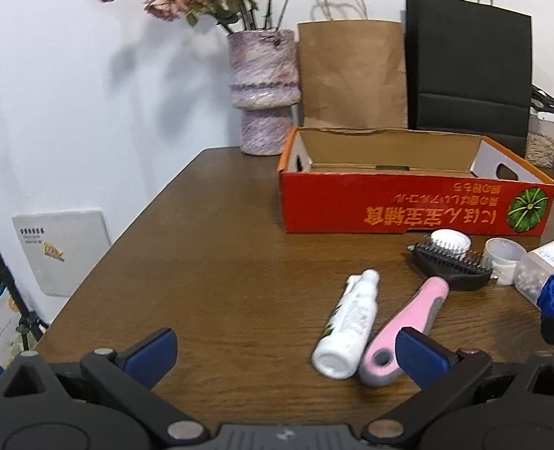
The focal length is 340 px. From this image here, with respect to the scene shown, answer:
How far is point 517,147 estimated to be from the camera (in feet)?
1.830

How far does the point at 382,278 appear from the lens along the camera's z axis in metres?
0.288

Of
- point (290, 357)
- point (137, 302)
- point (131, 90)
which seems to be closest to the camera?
point (290, 357)

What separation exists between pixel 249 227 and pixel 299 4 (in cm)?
50.7

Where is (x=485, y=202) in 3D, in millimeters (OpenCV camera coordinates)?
(225, -28, 320)

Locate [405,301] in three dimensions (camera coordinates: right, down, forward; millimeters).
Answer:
(105, 61, 260)

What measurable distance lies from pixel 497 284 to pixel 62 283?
1225mm

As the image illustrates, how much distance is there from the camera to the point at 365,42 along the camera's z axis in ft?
1.863

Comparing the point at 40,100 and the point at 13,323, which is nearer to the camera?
the point at 40,100

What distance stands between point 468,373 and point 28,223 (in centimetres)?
121.7

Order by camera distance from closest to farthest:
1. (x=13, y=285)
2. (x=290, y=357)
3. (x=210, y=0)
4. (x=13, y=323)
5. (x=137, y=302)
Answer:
1. (x=290, y=357)
2. (x=137, y=302)
3. (x=210, y=0)
4. (x=13, y=285)
5. (x=13, y=323)

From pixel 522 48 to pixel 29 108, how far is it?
1.201 metres

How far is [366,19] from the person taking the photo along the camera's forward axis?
551mm

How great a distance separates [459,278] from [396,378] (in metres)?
0.122

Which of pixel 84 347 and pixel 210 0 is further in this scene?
pixel 210 0

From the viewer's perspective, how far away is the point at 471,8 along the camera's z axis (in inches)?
18.24

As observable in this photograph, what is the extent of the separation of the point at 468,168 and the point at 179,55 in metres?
0.630

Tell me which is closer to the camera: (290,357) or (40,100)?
(290,357)

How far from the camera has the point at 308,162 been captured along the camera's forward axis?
549 mm

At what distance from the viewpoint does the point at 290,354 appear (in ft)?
0.726

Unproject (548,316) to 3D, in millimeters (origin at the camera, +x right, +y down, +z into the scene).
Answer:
(163, 52, 152)

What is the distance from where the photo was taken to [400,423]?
0.058 m

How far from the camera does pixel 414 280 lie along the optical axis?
0.928 ft
